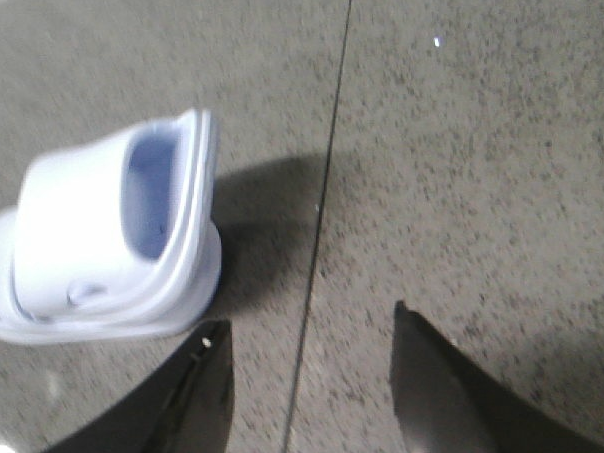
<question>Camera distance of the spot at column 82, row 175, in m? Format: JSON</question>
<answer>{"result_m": 0.25}</answer>
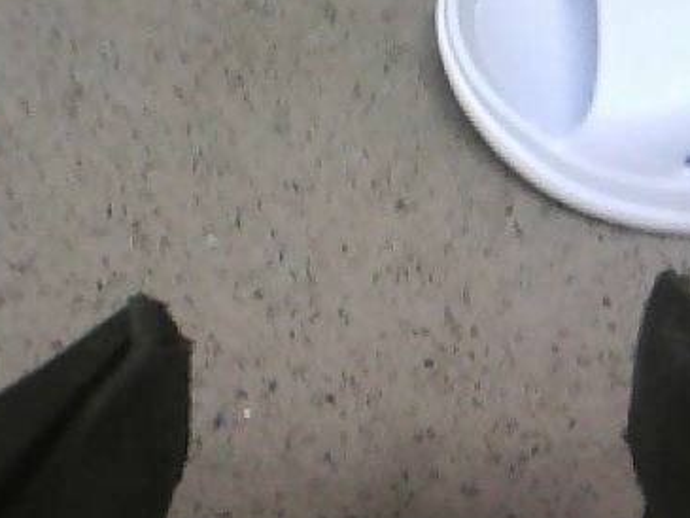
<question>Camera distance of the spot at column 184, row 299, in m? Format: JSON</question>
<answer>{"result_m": 0.27}</answer>
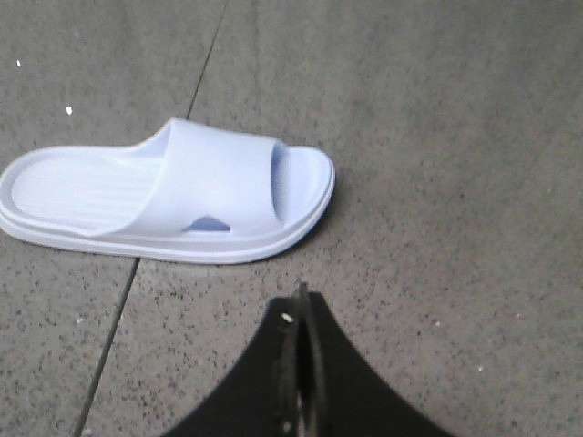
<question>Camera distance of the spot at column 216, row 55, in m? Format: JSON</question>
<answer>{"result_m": 0.48}</answer>
